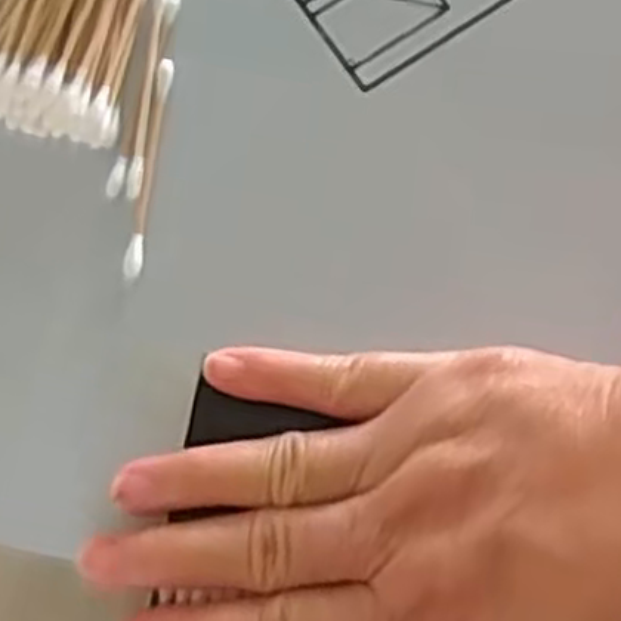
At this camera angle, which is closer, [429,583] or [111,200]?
[429,583]

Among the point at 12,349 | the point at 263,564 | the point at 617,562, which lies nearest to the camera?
the point at 617,562

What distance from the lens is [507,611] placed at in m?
0.273

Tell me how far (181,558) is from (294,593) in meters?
0.032

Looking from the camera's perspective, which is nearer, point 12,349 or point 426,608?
point 426,608

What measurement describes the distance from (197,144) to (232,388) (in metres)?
0.153

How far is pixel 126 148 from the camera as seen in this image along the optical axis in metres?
0.337

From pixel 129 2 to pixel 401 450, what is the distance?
0.164 meters

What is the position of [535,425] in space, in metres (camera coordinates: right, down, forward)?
(0.057, 0.029, 0.285)

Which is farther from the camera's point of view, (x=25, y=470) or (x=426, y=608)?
(x=25, y=470)

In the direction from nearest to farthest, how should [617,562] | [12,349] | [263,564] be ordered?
1. [617,562]
2. [263,564]
3. [12,349]

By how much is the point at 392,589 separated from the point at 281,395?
6.2cm

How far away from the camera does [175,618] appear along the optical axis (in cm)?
29.6

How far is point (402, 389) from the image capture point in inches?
11.99

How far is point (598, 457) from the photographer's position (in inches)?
10.79

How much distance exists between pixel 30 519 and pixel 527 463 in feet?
0.452

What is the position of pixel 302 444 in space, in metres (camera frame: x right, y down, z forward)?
(-0.002, 0.036, 0.304)

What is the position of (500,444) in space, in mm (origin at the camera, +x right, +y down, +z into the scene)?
(48, 34, 286)

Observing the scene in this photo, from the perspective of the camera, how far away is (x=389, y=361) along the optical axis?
312 mm

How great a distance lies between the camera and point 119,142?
33.8 cm

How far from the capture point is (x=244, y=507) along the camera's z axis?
30.3cm

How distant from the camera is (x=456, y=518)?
282 millimetres

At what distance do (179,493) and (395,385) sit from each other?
66 mm
